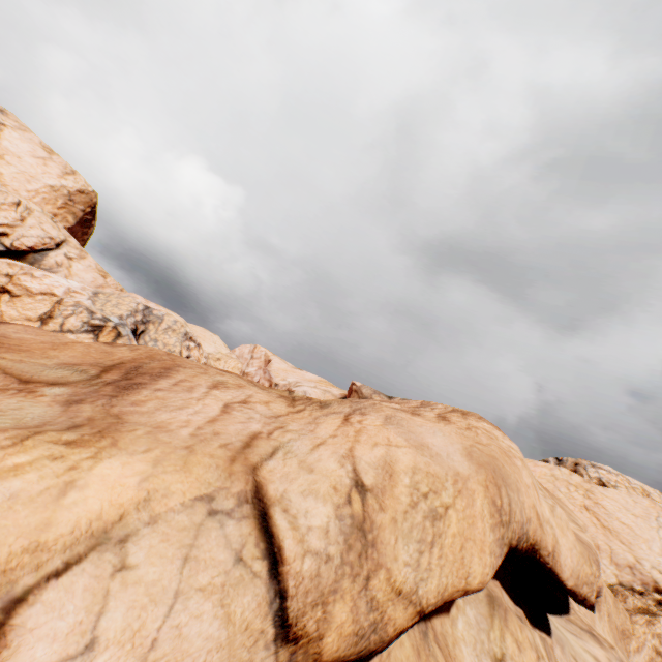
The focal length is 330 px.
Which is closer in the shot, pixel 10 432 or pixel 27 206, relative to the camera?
pixel 10 432

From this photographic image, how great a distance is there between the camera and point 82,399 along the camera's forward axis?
14.4ft

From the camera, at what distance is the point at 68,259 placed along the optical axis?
109ft

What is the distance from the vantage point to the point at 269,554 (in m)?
3.58

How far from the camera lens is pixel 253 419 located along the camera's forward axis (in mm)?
5801

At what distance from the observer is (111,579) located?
2732 millimetres

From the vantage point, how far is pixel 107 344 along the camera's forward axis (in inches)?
275

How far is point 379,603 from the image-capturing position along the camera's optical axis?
3.88 m

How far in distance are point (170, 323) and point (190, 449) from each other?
1437 inches

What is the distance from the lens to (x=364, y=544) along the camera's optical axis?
4133mm

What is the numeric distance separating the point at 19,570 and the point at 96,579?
55 cm

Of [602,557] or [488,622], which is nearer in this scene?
[488,622]

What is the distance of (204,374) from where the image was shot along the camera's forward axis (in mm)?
6977

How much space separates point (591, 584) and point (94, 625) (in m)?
8.77

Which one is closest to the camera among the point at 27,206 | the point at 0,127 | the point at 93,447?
the point at 93,447

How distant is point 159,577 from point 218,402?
9.86ft

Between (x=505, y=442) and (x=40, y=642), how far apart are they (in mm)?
8066

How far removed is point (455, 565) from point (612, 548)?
2633 cm

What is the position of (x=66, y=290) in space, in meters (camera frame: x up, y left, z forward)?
(3.73, 24.14, 30.23)

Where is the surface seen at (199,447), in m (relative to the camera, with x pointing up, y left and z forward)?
(-1.45, 1.64, 4.12)

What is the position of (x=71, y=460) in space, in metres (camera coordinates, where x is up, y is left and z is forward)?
(-1.20, 2.40, 3.07)

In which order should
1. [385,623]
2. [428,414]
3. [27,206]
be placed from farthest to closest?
[27,206] → [428,414] → [385,623]

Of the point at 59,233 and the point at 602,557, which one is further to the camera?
the point at 59,233
